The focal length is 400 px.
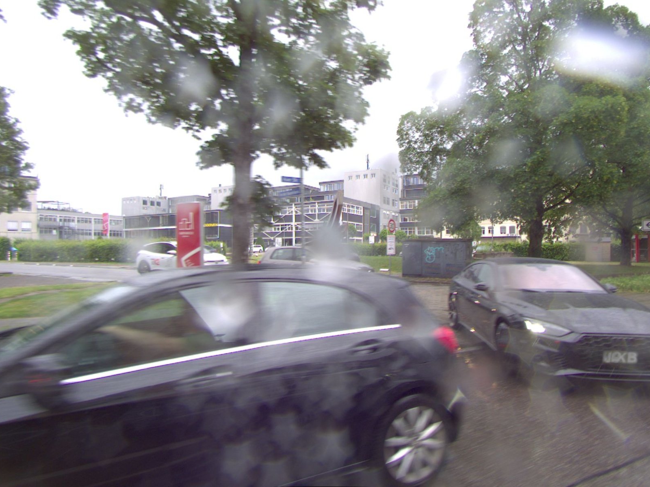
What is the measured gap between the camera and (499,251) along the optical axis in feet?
112

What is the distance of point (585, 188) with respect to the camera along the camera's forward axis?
14.9 meters

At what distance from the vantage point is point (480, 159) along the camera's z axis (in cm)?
1765

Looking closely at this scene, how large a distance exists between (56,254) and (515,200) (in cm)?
4450

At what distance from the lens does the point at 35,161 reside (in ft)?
63.2

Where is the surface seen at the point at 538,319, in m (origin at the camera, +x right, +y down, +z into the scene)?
(2.48, 0.85, 4.65)

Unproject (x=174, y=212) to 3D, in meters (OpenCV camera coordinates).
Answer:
(-4.51, -0.91, 12.00)

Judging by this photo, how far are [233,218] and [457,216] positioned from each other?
612 inches

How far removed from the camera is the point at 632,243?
50.4 feet

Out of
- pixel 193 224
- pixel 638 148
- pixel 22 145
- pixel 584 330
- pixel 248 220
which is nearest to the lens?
pixel 584 330

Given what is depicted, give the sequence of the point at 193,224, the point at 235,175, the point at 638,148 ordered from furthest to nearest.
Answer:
the point at 638,148
the point at 193,224
the point at 235,175

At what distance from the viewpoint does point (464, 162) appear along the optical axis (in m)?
17.5

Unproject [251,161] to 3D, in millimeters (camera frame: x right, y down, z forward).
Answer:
(-1228, -1313, 6685)

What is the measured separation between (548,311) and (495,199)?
1341 cm

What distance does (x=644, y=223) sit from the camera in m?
15.3

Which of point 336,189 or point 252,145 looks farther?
point 336,189

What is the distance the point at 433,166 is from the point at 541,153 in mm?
7530

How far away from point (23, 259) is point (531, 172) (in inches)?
2065

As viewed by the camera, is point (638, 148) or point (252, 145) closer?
point (252, 145)

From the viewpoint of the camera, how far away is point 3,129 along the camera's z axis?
690 inches

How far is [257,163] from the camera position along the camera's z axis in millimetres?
6781

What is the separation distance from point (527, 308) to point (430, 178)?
18.8 metres

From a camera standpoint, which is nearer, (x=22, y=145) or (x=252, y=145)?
(x=252, y=145)
